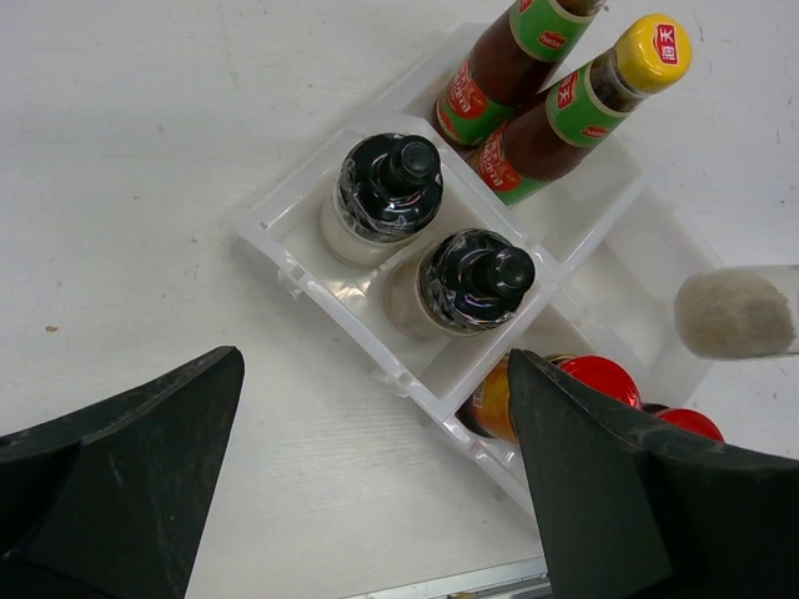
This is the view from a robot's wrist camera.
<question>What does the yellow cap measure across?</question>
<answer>3.3 cm or so.</answer>
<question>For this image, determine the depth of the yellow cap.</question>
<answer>Roughly 21.6 cm.</answer>
